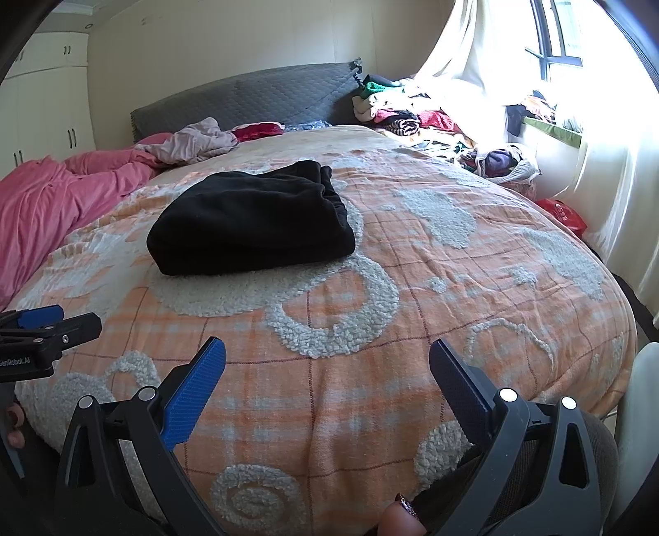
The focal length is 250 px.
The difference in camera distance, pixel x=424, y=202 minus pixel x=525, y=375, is 0.20 meters.
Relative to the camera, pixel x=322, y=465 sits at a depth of 0.10 meters.
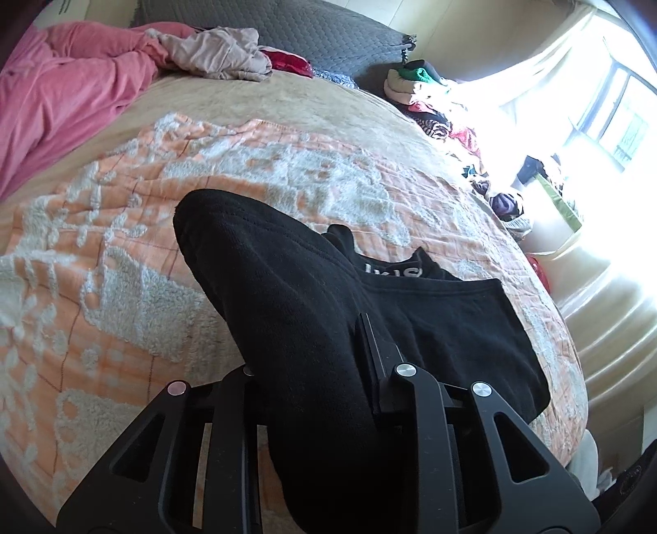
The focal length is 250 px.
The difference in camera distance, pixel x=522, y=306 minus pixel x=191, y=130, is 0.05 meters.
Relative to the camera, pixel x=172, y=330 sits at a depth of 0.16 meters.
